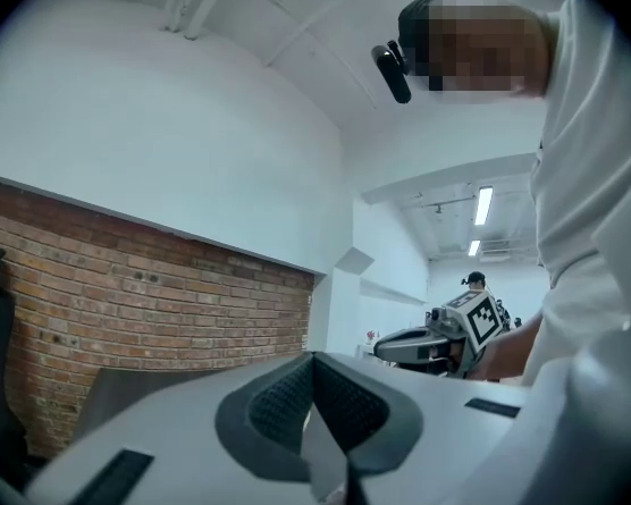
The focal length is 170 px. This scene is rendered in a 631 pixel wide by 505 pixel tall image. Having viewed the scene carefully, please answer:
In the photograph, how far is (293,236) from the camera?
1095mm

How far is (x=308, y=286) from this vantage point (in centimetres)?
133.1

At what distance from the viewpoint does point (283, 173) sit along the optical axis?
1090 mm

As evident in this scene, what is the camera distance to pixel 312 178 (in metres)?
1.31

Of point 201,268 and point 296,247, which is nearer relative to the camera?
point 201,268

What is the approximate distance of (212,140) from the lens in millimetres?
747

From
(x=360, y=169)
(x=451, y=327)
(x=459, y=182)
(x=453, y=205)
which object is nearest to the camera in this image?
(x=451, y=327)

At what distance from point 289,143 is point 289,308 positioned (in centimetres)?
121.7

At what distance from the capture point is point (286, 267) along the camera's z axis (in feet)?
3.92

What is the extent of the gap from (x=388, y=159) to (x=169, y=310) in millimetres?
1815

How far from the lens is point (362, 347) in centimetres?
176.4

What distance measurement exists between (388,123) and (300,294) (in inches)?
70.12

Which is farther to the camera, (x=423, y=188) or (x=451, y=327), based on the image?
(x=423, y=188)

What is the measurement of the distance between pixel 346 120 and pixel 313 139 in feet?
2.23

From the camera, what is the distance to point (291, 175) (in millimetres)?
1142

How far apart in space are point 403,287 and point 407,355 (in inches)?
112.64

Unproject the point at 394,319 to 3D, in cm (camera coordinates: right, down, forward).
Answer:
(140.2, 116.0, 274.1)

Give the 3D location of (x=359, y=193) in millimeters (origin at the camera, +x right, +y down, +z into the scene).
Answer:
(373, -508, 1424)

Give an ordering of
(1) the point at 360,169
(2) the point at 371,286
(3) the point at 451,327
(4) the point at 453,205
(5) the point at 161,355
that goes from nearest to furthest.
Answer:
(3) the point at 451,327, (5) the point at 161,355, (1) the point at 360,169, (2) the point at 371,286, (4) the point at 453,205

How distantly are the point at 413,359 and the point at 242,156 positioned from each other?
44.28 inches

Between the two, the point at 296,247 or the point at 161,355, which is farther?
the point at 296,247

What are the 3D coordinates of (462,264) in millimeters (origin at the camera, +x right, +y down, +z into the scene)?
(4508, 296, 4366)

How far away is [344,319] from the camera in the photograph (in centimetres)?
129.6
